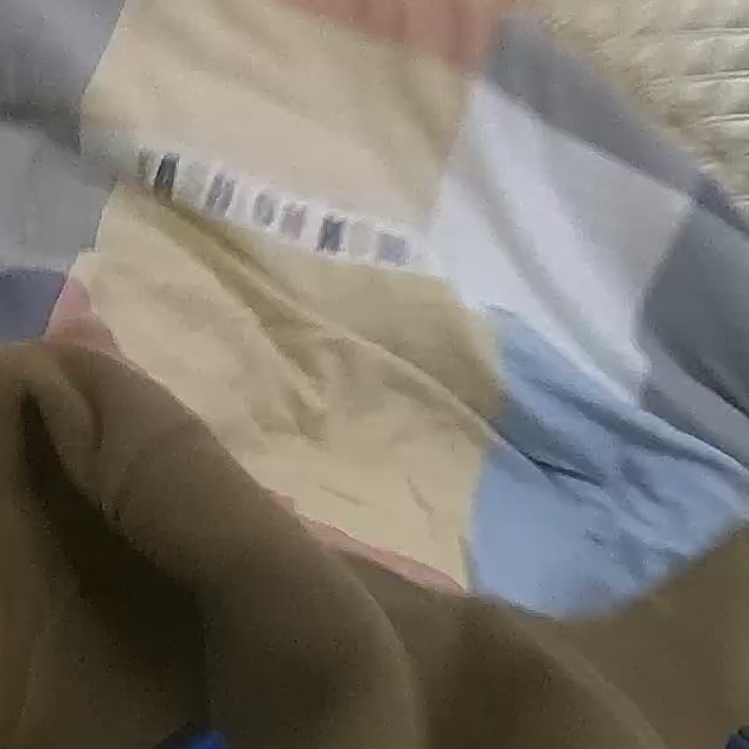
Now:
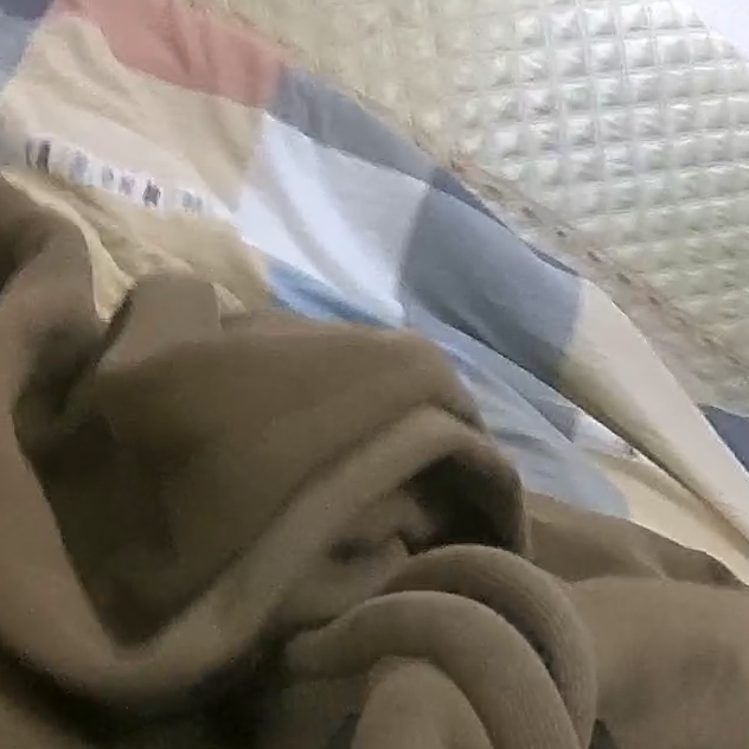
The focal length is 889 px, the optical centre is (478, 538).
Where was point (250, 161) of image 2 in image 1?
[454, 145]
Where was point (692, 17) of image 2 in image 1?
out of view
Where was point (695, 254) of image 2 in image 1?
out of view
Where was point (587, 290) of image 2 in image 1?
out of view
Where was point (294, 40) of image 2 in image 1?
out of view
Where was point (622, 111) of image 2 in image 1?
out of view
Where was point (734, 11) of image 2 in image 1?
out of view
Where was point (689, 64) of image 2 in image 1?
out of view
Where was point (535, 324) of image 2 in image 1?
out of view
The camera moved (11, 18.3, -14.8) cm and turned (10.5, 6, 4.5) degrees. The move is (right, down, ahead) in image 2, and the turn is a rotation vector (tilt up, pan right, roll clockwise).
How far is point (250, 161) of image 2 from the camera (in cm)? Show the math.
Same point in image 1: (454, 145)
Lens distortion: too large to triangulate
Depth ≈ 70.3 cm
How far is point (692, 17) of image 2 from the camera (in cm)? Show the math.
Same point in image 1: out of view, so can't triangulate
Depth ≈ 100.8 cm
